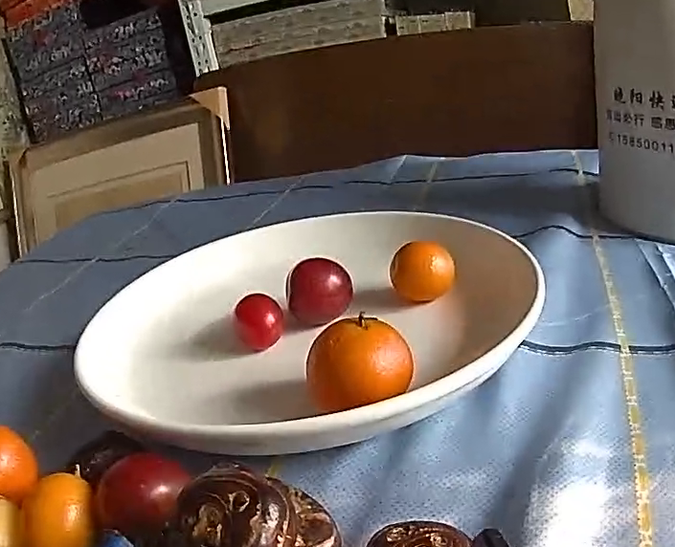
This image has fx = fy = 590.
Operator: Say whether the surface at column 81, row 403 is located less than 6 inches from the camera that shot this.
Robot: nope
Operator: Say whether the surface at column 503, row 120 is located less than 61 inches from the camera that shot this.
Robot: yep
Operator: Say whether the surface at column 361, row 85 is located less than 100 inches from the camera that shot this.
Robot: yep
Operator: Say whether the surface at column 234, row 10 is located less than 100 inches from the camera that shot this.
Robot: yep
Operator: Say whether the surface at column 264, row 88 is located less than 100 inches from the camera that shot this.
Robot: yep
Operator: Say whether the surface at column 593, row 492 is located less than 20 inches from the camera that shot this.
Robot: yep
